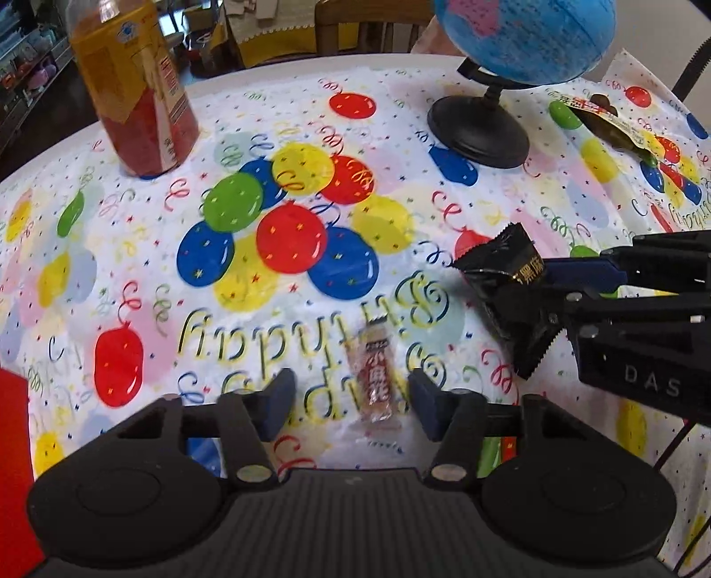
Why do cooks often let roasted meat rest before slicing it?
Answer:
Resting helps the meat hold on to its juices when it is cut.
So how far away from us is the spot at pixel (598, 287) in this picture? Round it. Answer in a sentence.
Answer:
As far as I can tell, the spot at pixel (598, 287) is 13 centimeters from the camera.
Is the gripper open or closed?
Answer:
It is open.
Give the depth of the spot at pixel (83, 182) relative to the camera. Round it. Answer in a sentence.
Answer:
In camera coordinates, the spot at pixel (83, 182) has a depth of 23 centimeters.
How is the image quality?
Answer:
Brightly lit but slightly soft.
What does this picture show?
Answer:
A black gripper reaches over a table with a colorful balloon-print birthday cloth, where there are a few small packets, a drink bottle and a globe on a stand.
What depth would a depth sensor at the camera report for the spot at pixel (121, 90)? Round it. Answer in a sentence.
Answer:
The spot at pixel (121, 90) has a depth from the camera of 15 centimeters.
